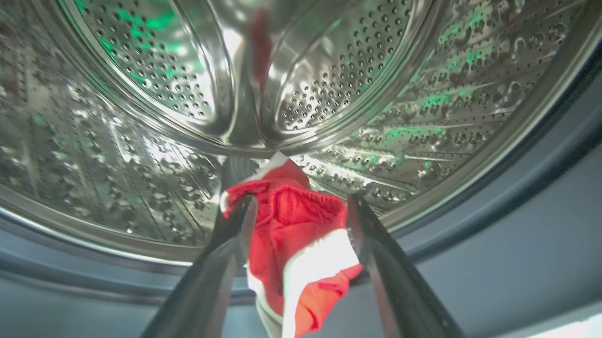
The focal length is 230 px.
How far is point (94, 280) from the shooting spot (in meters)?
0.15

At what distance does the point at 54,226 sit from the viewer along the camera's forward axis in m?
0.15

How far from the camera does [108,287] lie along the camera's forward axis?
0.492 feet

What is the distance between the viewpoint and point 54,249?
0.14 metres

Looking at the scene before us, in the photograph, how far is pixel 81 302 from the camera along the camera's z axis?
5.33 inches
